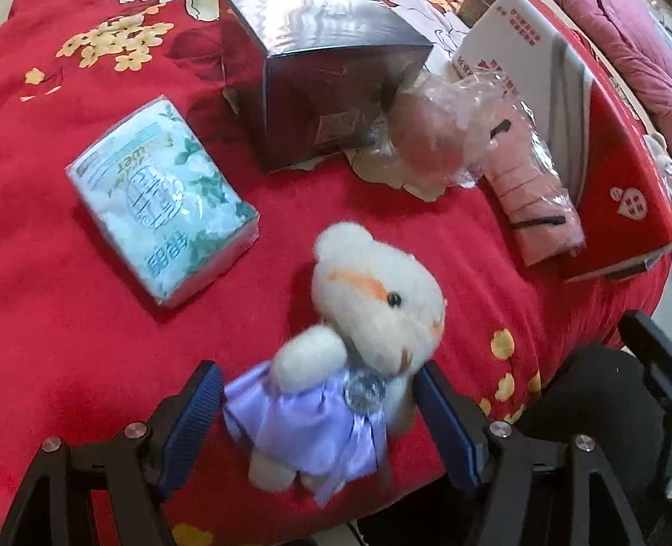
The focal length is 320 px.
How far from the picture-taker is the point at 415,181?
152 mm

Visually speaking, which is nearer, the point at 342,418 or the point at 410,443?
the point at 342,418

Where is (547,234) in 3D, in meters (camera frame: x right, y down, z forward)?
(0.117, -0.022, 0.146)

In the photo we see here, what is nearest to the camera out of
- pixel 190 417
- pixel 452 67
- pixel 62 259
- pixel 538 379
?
pixel 190 417

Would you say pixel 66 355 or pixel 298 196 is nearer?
pixel 66 355

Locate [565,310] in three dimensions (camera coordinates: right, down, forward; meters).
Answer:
(0.157, 0.024, 0.174)

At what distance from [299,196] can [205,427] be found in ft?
0.355

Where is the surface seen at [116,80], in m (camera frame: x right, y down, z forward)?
(-0.128, -0.116, 0.128)

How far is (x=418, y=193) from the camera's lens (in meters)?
0.161

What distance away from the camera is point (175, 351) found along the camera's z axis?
113 millimetres

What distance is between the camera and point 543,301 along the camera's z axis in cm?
16.4

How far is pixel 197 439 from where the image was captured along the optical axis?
82mm

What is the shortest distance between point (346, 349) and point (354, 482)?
6.8 cm

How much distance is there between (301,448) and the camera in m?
0.092

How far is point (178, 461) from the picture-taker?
6.7 cm

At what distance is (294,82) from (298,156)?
0.050m

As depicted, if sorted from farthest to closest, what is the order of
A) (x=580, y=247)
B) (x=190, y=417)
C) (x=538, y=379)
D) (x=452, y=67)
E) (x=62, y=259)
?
1. (x=452, y=67)
2. (x=538, y=379)
3. (x=580, y=247)
4. (x=62, y=259)
5. (x=190, y=417)

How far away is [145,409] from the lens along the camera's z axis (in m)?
0.101

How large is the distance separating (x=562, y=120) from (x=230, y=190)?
0.179 metres

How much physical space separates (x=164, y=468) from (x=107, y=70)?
0.213 metres

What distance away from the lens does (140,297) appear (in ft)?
0.373

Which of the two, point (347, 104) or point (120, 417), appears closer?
point (120, 417)

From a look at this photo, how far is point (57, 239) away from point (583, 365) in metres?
0.337
